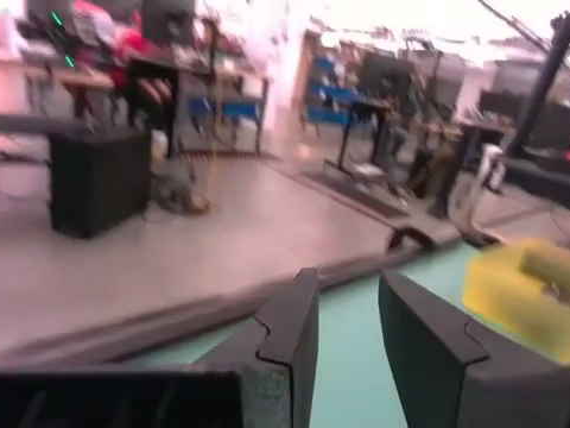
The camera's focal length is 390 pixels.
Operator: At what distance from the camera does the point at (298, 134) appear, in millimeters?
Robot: roughly 5521 mm
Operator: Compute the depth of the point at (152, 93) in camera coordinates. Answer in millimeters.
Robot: roughly 3272 mm
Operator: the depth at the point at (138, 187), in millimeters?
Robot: roughly 2571 mm
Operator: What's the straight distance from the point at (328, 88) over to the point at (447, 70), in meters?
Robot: roughly 1.507 m
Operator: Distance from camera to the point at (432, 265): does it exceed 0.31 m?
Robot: yes
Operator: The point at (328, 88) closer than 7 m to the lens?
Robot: yes
